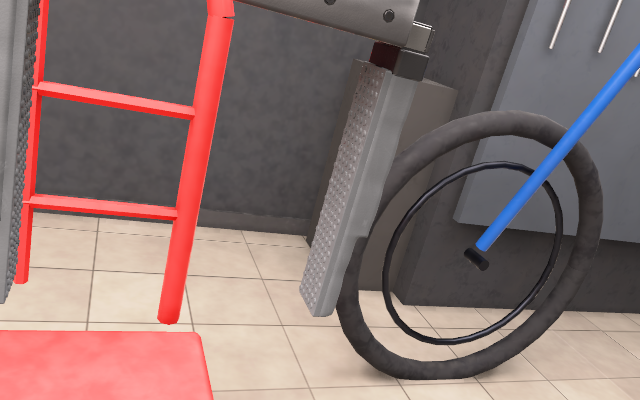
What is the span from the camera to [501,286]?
223.5cm

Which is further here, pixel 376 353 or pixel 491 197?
pixel 491 197

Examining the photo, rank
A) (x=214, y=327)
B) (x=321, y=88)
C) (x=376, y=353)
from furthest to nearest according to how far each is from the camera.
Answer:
(x=321, y=88)
(x=214, y=327)
(x=376, y=353)

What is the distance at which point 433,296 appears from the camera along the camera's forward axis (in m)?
2.131

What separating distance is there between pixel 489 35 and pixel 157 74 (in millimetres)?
1232

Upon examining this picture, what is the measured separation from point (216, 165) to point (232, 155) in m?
0.080

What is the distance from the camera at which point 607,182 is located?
6.933 ft

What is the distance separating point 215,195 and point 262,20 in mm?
761

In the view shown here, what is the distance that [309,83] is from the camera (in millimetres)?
2244

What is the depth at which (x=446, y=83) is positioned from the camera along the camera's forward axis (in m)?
1.988

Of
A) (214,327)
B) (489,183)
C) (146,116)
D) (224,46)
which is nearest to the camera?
(224,46)

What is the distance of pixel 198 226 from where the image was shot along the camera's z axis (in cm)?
231.2

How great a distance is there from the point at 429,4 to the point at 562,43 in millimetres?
593

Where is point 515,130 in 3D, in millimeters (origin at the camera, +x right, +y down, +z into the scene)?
(520, -185, 1399)

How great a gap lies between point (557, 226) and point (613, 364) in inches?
32.54

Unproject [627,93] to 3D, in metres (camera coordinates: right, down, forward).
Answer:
(1.150, -0.398, 1.966)

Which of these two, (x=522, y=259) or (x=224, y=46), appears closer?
(x=224, y=46)

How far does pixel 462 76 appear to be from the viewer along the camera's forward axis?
74.87 inches

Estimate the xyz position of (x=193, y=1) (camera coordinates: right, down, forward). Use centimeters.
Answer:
(-47.5, -74.6, 197.5)

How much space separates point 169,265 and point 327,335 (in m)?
1.032

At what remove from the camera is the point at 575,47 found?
5.938 ft

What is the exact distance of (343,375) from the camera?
158.4 centimetres

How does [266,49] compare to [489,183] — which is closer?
[489,183]
